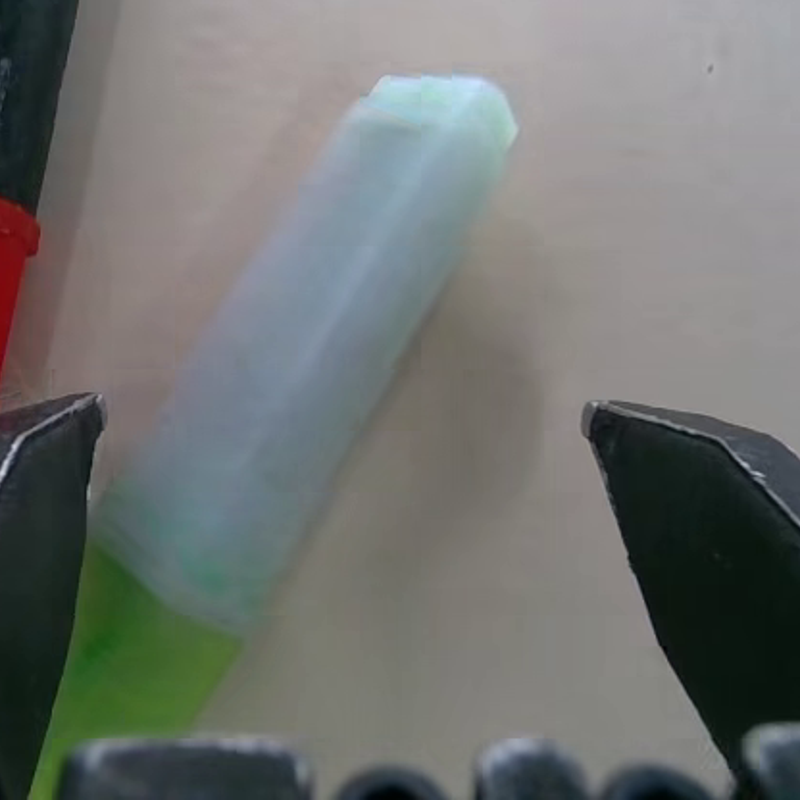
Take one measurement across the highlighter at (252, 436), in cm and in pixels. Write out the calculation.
Real size: about 2.6 cm
Edge pixels: (174, 391), (333, 484)
Apparent size = sqrt((333 - 174)^2 + (484 - 391)^2) = 184 px
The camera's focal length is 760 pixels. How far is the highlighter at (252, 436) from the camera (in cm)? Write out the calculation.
Distance from the camera = focal length * real size / apparent size = 760 * 2.6 / 184 = 10.7 cm
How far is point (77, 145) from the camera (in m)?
0.11
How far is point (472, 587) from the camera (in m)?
0.11
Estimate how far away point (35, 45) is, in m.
0.10
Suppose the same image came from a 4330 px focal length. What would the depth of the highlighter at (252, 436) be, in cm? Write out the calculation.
Distance from the camera = focal length * real size / apparent size = 4330 * 2.6 / 184 = 61.2 cm
